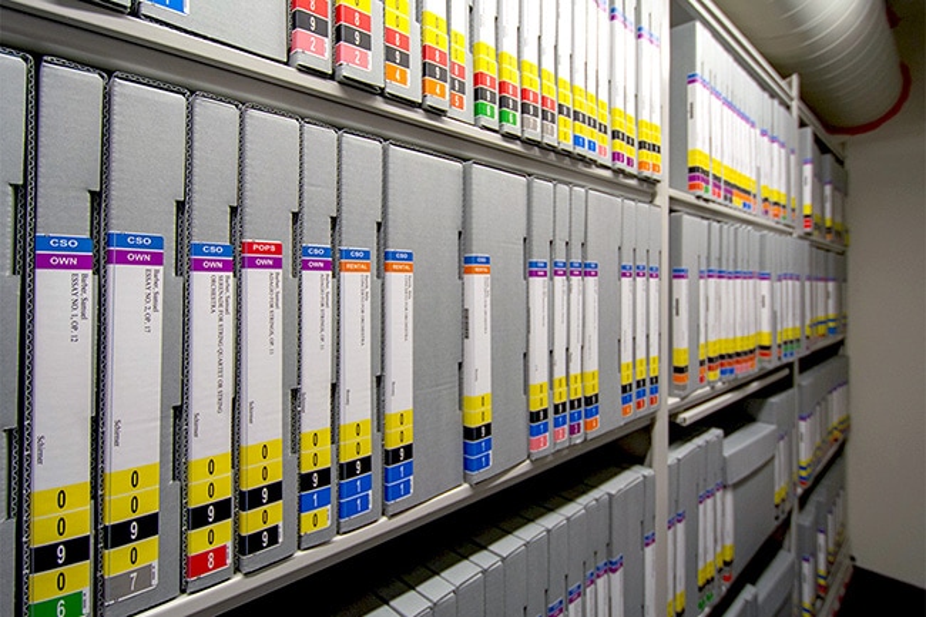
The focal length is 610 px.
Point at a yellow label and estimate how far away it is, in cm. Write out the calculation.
Location: (59, 582)
Opposite edges: (29, 592), (89, 572)
Apparent size = sqrt((89 - 29)^2 + (592 - 572)^2) = 63 px
Actual size ≈ 4.5 cm
Distance = focal length * actual size / apparent size = 610 * 4.5 / 63 = 43.6 cm
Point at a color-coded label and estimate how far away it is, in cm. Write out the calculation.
Location: (131, 415)
Opposite edges: (128, 594), (137, 235)
Apparent size = sqrt((137 - 128)^2 + (594 - 235)^2) = 359 px
Actual size ≈ 27.6 cm
Distance = focal length * actual size / apparent size = 610 * 27.6 / 359 = 46.9 cm
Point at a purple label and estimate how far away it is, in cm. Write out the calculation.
Location: (134, 257)
Opposite edges: (106, 257), (163, 258)
Apparent size = sqrt((163 - 106)^2 + (258 - 257)^2) = 57 px
Actual size ≈ 4.4 cm
Distance = focal length * actual size / apparent size = 610 * 4.4 / 57 = 47.1 cm
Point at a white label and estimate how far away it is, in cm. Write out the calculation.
Location: (63, 364)
Opposite edges: (60, 486), (66, 238)
Apparent size = sqrt((66 - 60)^2 + (486 - 238)^2) = 248 px
Actual size ≈ 17.9 cm
Distance = focal length * actual size / apparent size = 610 * 17.9 / 248 = 44.0 cm
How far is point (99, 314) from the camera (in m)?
0.465
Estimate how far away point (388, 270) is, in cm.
63.0
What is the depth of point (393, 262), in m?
0.633
